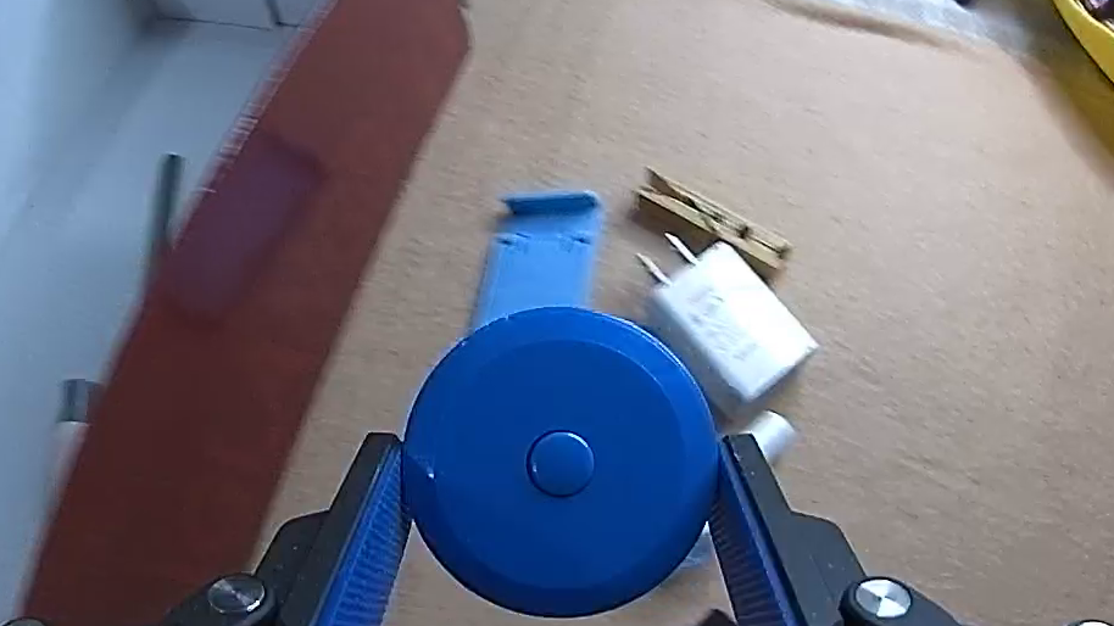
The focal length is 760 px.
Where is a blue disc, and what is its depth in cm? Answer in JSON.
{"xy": [556, 442], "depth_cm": 10.9}
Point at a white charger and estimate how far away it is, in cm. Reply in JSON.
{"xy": [712, 311], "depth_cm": 23.4}
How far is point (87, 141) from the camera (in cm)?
30.9
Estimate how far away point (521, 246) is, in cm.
26.6
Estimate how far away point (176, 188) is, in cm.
29.3
